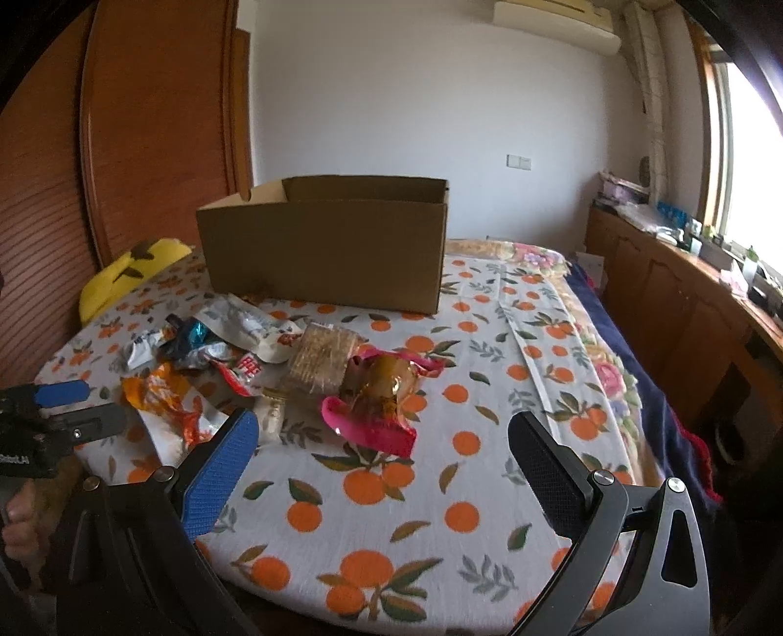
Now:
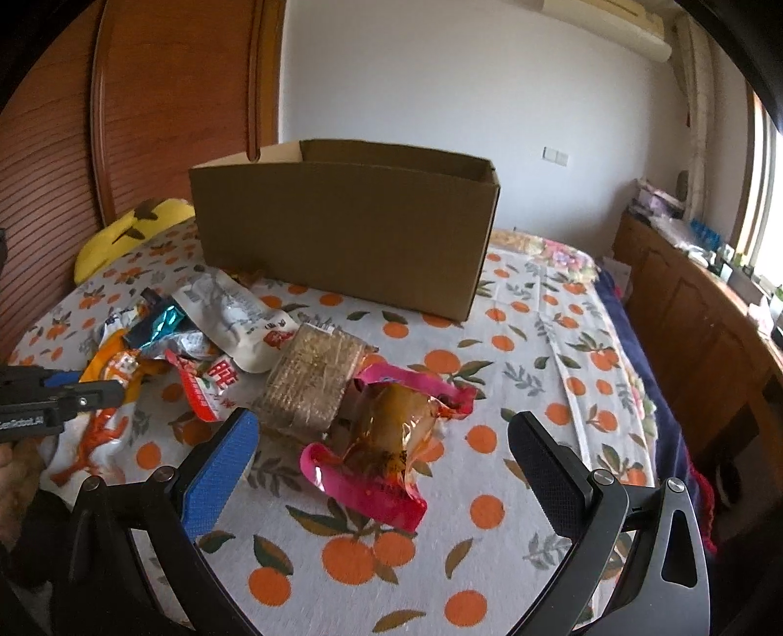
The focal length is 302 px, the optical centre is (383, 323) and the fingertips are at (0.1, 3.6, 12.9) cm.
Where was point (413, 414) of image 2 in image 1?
[399, 372]
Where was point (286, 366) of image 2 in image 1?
[302, 352]
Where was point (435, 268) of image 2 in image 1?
[405, 274]
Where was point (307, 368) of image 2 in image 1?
[317, 353]
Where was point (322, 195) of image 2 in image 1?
[312, 227]
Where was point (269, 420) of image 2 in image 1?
[295, 389]
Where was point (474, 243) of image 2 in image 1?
[433, 253]
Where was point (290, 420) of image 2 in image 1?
[310, 386]
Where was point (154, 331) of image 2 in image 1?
[190, 343]
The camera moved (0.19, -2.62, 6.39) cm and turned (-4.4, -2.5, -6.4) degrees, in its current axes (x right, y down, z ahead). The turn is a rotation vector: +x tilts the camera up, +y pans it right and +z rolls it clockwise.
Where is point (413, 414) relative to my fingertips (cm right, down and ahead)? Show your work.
Match in image 1: (399, 372)
Lens distortion: small
Corrected for the turn = (399, 372) rotated by (4.4, 2.5, 6.4) degrees = (408, 351)
Parallax in y = 351 - 414 = -63 px
Pixels from centre = 351 - 323 = 28 px
Depth = (focal length * move down - pixels from centre * move ahead) / parallax = (302 * (-2.62) - 28 * 6.39) / (-63) = (-791.24 - 178.92) / (-63) = -970.16 / (-63) = 15.4 cm
Right of the camera ~ 1.6 cm
Down from the camera ~ 4.8 cm
From the fingertips = (right, down, depth) - fingertips = (1.6, 4.8, 15.4) - (0.1, 3.6, 12.9) = (1.5, 1.2, 2.5) cm
If I closed now, would that point be between the fingertips? no
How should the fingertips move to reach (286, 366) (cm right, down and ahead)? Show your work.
Match in image 1: (302, 352)
Lens distortion: small
Corrected for the turn = (302, 352) rotated by (4.4, 2.5, 6.4) degrees = (315, 320)
Parallax in y = 320 - 366 = -46 px
Pixels from centre = 320 - 323 = -3 px
Depth = (focal length * move down - pixels from centre * move ahead) / parallax = (302 * (-2.62) - (-3) * 6.39) / (-46) = (-791.24 - (-19.17)) / (-46) = -772.07 / (-46) = 16.8 cm
Right of the camera ~ -5.6 cm
Down from the camera ~ 2.5 cm
From the fingertips = (right, down, depth) - fingertips = (-5.6, 2.5, 16.8) - (0.1, 3.6, 12.9) = (-5.7, -1.1, 3.9) cm
If I closed now, would that point be between the fingertips? no
